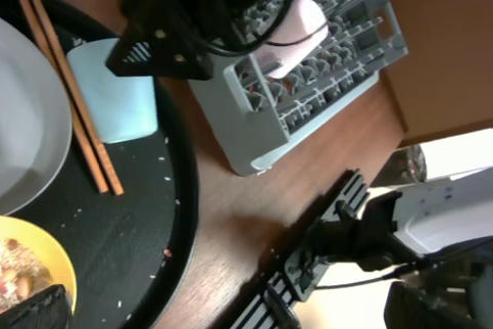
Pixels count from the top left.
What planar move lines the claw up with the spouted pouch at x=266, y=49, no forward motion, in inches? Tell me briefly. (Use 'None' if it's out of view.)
None

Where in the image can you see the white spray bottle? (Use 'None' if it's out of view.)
None

